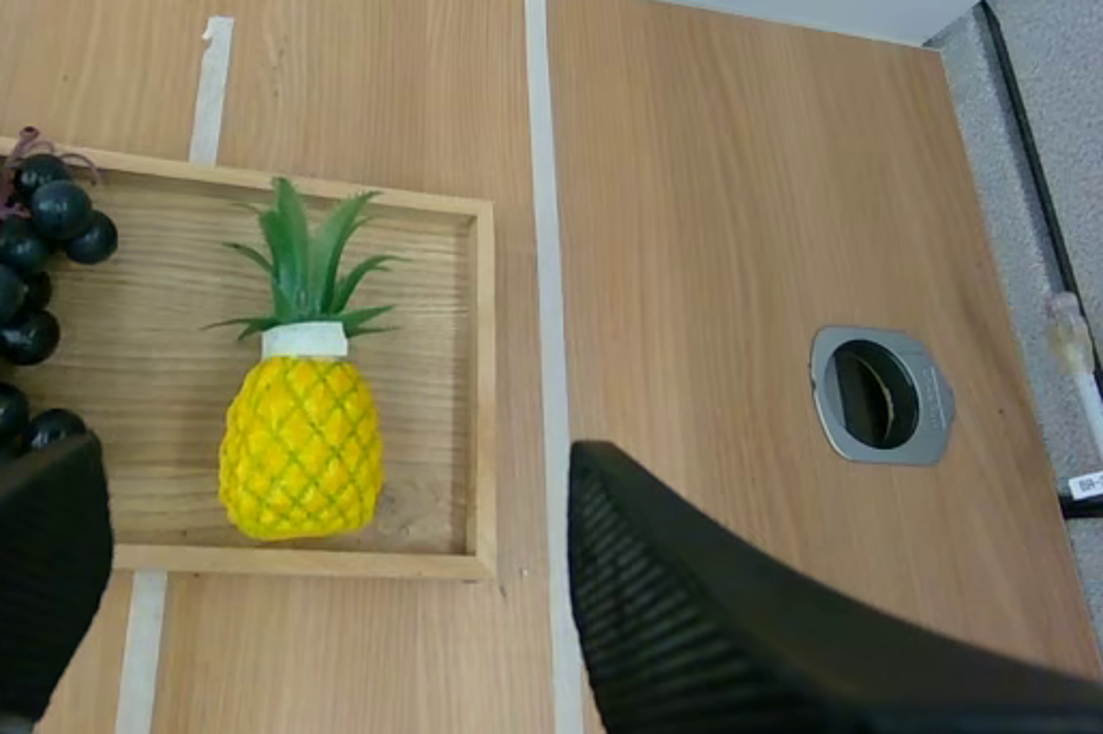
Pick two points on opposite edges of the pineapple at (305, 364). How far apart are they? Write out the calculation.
True size ≈ 10.8 cm
Edge pixels: (296, 535), (312, 236)
Apparent size = √((312 − 296)² + (535 − 236)²) = 299 px
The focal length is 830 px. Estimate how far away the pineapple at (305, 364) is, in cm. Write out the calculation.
Distance = focal length × true size ÷ apparent size = 830 × 10.8 ÷ 299 = 30.0 cm
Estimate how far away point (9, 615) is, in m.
0.09
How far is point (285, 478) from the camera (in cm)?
27.4
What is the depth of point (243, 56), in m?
0.40
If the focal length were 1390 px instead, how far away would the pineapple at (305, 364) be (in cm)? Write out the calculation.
Distance = focal length × true size ÷ apparent size = 1390 × 10.8 ÷ 299 = 50.2 cm
